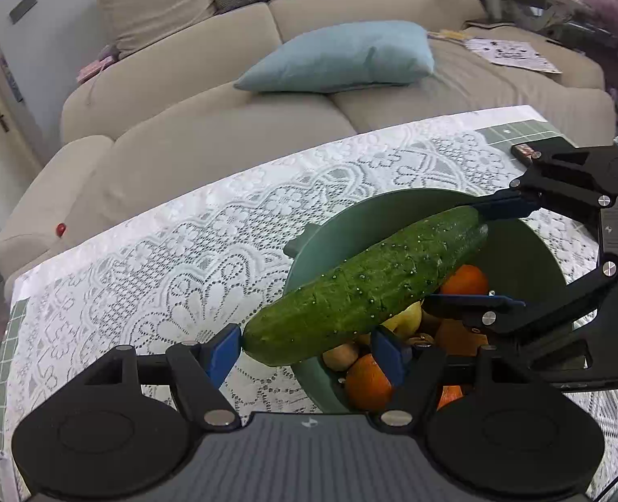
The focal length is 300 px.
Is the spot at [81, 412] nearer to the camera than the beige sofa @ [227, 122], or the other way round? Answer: The spot at [81, 412]
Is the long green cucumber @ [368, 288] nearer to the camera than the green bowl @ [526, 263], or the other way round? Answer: The long green cucumber
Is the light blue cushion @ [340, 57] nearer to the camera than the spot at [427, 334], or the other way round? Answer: The spot at [427, 334]
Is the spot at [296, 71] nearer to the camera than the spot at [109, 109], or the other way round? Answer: The spot at [296, 71]
